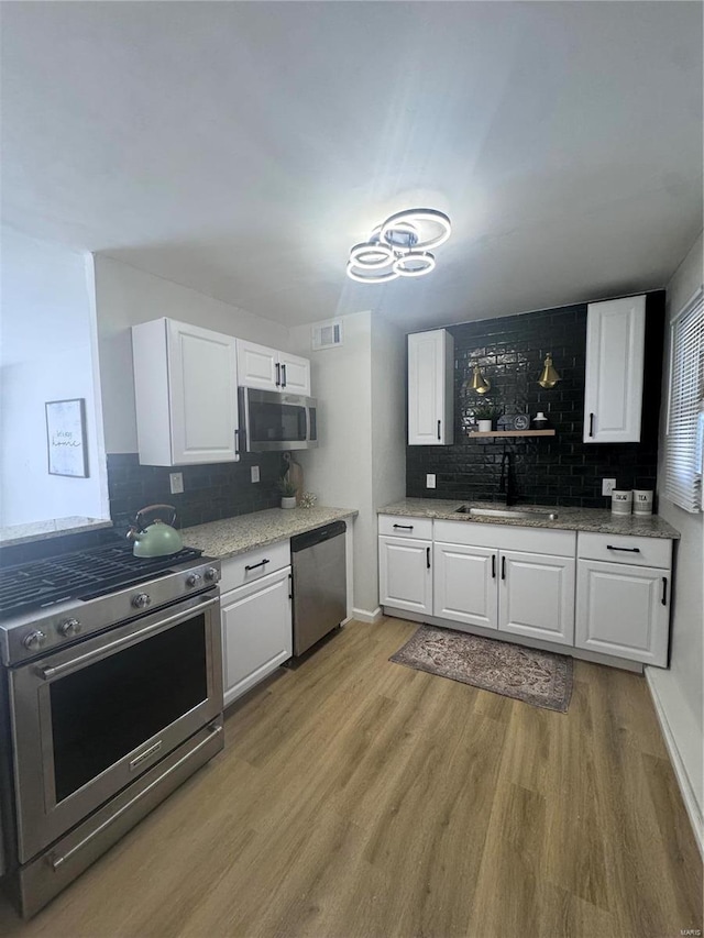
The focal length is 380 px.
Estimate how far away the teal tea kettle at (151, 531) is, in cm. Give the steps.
Edge pixels: (126, 536), (181, 536)
True span: about 24.8 cm
Apparent span = 181 - 126 = 55 px
Depth = focal length * true span / apparent span = 380 * 24.8 / 55 = 171.3 cm
